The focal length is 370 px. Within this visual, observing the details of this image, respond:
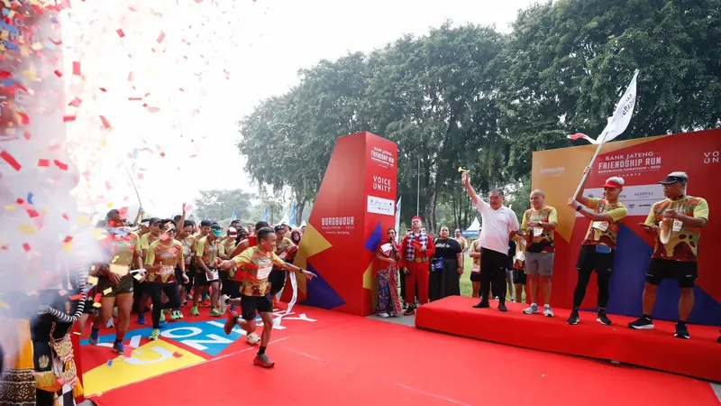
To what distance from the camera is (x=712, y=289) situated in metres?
4.34

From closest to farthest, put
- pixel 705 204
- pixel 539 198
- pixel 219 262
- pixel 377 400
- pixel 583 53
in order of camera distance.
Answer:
pixel 377 400 → pixel 705 204 → pixel 539 198 → pixel 219 262 → pixel 583 53

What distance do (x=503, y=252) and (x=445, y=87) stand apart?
35.3 feet

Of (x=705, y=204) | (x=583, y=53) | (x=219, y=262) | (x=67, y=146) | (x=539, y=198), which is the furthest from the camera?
(x=583, y=53)

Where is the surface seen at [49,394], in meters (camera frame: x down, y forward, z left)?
(1.05, 2.03, 1.71)

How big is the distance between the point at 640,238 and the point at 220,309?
6.28 meters

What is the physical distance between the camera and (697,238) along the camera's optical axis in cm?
378

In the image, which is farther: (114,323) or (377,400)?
(114,323)

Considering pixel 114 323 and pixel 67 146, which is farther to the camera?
pixel 114 323

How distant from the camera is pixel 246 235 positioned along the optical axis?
6.73 meters

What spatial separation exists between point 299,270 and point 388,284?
102 inches

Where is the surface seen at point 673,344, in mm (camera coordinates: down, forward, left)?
(1385, 3631, -3075)

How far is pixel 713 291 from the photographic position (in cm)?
433

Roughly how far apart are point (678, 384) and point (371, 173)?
185 inches

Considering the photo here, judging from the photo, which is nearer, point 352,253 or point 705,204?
point 705,204

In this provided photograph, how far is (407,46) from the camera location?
50.1ft

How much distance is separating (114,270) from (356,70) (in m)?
14.7

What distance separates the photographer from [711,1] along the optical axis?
873 centimetres

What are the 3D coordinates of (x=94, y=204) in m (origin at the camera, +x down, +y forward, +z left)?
(0.01, 2.18, 1.57)

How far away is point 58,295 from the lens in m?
2.04

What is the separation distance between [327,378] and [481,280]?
2.60 m

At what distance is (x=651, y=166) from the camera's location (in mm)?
4789

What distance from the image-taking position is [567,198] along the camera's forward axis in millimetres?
5445
